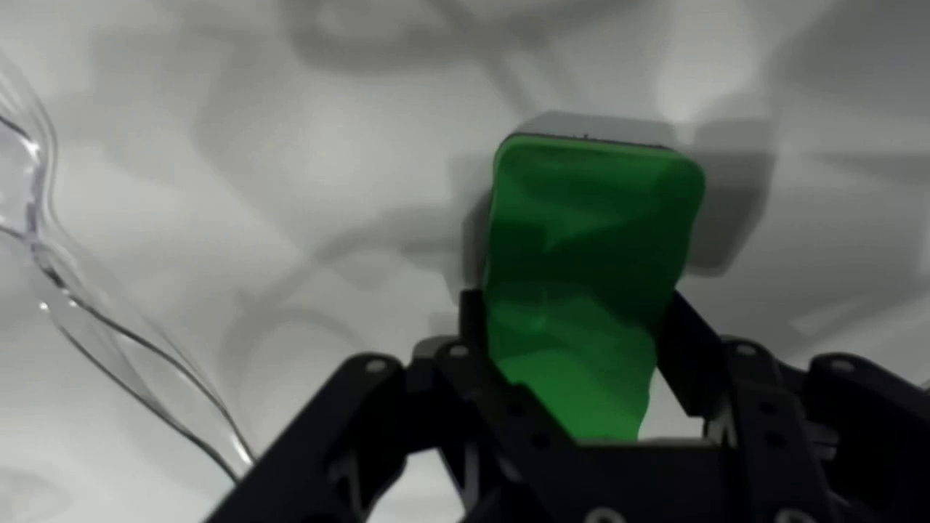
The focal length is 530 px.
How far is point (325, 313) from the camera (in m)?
0.187
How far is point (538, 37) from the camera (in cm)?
14.8
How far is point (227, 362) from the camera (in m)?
0.197
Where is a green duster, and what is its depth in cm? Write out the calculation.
Pixel: (588, 232)
Edge pixels: (483, 277), (670, 299)
Apparent size = √((670 - 483)² + (299 - 277)²) = 188 px
Real size ≈ 5.3 cm
Distance from the camera = focal length × real size / apparent size = 530 × 5.3 / 188 = 14.9 cm
